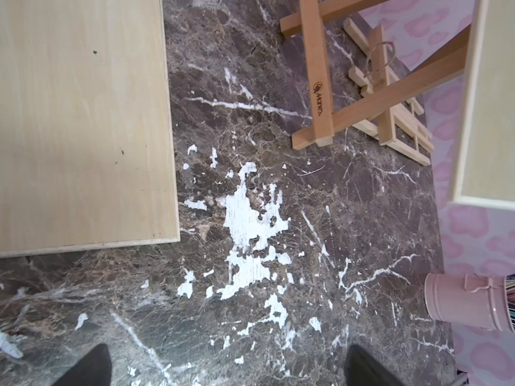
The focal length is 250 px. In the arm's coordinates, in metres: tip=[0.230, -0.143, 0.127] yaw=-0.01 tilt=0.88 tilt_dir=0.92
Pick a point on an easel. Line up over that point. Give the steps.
Easel: pixel (317, 85)
Where the gripper would land: (136, 314)
Error right in the image ≈ 0.173 m
Error up in the image ≈ 0.226 m
Image right, in the arm's axes = (cos(yaw), sin(yaw)) = (cos(-0.01), sin(-0.01)) = (1.000, -0.010)
Image up, in the arm's axes = (-sin(yaw), cos(yaw)) = (0.010, 1.000)
Move = error right × image right + error up × image up = 0.173 × (1.000, -0.010) + 0.226 × (0.010, 1.000) = (0.175, 0.224) m
Target = tip + move = (0.230, -0.143) + (0.175, 0.224) = (0.405, 0.081) m
Distance to move = √(0.175² + 0.224²) = 0.284 m
Lined up before moving (within 0.02 m)? 0.284 ≥ 0.02, so no
